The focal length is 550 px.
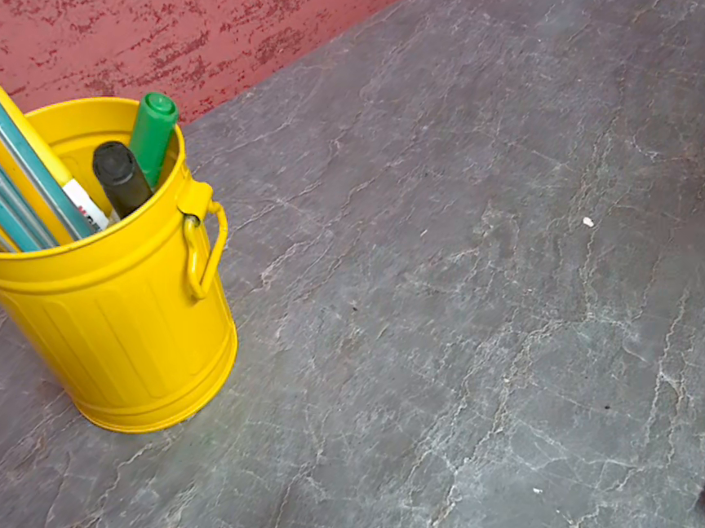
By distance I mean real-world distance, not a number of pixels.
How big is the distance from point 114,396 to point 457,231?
21.6 cm

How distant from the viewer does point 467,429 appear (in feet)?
0.842

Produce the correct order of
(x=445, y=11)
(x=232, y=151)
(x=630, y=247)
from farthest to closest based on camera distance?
(x=445, y=11) > (x=232, y=151) > (x=630, y=247)

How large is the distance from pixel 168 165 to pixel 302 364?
11.4 cm

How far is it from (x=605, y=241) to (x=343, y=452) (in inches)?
7.82

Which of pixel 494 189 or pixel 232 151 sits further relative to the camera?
pixel 232 151

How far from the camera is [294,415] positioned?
0.265 meters

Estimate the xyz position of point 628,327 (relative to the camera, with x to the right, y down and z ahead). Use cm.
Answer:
(14.3, 3.3, 29.4)

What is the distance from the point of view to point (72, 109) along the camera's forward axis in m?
0.242

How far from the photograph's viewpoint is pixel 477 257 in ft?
1.086

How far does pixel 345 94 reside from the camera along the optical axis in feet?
1.493

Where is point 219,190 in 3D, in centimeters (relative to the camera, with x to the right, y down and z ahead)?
(-9.3, -4.6, 38.3)

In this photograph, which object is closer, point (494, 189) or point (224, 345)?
point (224, 345)

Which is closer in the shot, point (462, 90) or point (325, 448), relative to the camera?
point (325, 448)

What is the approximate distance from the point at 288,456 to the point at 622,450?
0.152m

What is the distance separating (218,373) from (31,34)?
0.237 meters

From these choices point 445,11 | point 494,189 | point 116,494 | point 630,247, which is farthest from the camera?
point 445,11

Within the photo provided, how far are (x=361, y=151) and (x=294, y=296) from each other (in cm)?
13.3

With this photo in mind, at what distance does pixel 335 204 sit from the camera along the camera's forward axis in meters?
0.368

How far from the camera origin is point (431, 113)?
0.431 m

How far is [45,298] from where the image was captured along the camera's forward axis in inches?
7.69

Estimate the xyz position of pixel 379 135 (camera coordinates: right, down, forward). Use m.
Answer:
(0.018, -0.085, 0.416)

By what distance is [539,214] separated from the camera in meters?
0.353
